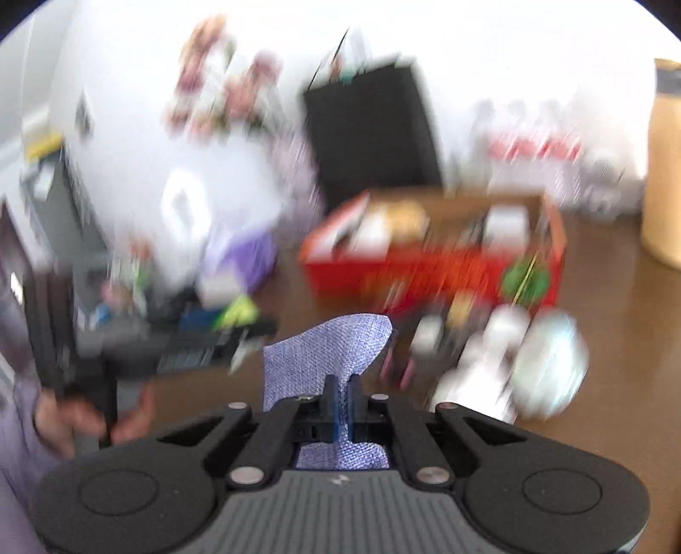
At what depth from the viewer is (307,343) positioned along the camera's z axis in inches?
6.19

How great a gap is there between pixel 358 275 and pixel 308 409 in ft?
0.971

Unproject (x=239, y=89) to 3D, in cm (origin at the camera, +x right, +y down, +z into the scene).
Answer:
(-21.0, -45.3, 52.1)

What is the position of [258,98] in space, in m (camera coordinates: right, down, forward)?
(-0.181, -0.459, 0.573)

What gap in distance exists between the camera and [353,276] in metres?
0.390

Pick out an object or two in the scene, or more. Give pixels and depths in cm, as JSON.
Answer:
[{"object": "purple cloth pouch", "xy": [328, 352], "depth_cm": 15.0}, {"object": "box", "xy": [430, 264], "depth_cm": 32.4}]

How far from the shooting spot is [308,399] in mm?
100

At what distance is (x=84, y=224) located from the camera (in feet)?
5.275

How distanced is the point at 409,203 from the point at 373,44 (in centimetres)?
38.5

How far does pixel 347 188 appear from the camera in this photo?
0.652 m

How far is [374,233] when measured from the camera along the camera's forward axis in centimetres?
48.4

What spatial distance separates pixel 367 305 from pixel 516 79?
522 millimetres

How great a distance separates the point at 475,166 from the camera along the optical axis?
1.791 ft

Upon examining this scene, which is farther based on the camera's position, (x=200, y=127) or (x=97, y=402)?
(x=200, y=127)

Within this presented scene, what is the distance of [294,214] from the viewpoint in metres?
0.788

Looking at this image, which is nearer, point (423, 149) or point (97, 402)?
point (97, 402)

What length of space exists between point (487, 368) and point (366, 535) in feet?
0.771

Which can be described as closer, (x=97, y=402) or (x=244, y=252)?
(x=97, y=402)
